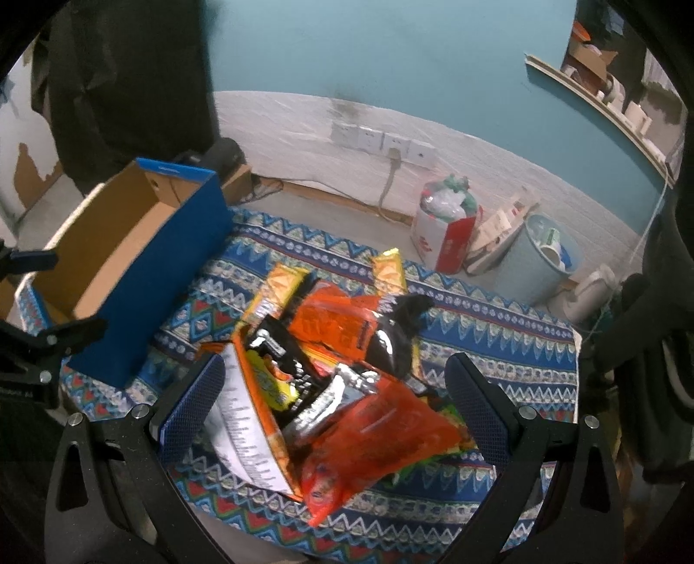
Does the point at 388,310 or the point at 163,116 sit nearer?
the point at 388,310

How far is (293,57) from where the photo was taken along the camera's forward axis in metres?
0.608

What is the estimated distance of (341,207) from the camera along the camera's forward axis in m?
1.013

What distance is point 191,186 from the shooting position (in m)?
0.348

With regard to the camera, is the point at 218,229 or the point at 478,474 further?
the point at 218,229

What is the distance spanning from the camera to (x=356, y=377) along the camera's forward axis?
25.6 centimetres

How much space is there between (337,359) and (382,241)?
72.0cm

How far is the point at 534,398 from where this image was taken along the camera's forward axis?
0.921ft

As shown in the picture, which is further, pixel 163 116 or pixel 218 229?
pixel 163 116

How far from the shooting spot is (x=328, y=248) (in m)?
0.390

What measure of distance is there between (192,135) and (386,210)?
80.7 centimetres

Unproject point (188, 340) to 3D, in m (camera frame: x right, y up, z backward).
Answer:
(-0.183, -0.075, -0.291)

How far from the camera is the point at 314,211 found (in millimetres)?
998

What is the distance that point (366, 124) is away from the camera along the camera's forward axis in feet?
2.430

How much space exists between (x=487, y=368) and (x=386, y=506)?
228 mm

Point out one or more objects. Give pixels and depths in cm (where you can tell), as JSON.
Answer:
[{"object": "pale blue bin", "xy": [538, 260], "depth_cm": 60.4}, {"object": "orange bag", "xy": [372, 438], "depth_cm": 19.0}, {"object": "white kettle", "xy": [590, 295]}, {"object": "empty blue cardboard box", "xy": [143, 299], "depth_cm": 26.4}]

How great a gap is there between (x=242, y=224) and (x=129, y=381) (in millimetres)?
298

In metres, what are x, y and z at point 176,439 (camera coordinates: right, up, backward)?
(-0.050, -0.050, -0.062)
